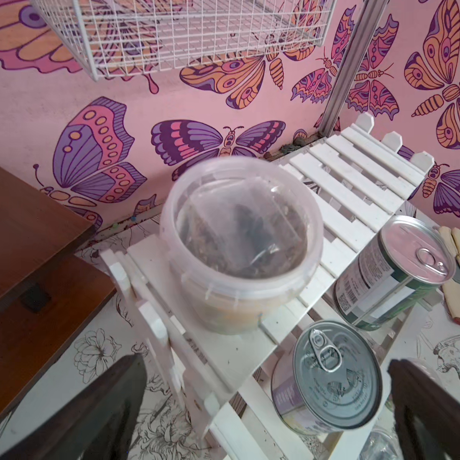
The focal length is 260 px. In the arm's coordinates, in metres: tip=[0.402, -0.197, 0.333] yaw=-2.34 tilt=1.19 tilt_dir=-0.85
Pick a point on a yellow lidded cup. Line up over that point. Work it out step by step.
Yellow lidded cup: pixel (241, 239)
Where the gripper would land: (229, 427)
Gap right in the picture ≈ -0.014 m (as if seen from straight overhead; perspective puts the point's pixel right of the landing spot)
Gap up in the picture ≈ 0.039 m
Picture right, in the arm's axes = (cos(yaw), sin(yaw)) = (cos(-2.34), sin(-2.34)) = (-0.696, -0.718)
Picture up, in the arm's axes = (-sin(yaw), cos(yaw)) = (0.718, -0.696)
Move = gap right · picture right + gap up · picture up = -0.014 · (-0.696, -0.718) + 0.039 · (0.718, -0.696) = (0.038, -0.017) m
Target = tip + move = (0.402, -0.197) + (0.038, -0.017) = (0.440, -0.214) m
Length of the move = √(0.038² + (-0.017)²) = 0.042 m
Already lined up (within 0.02 m)? 0.042 ≥ 0.02, so no
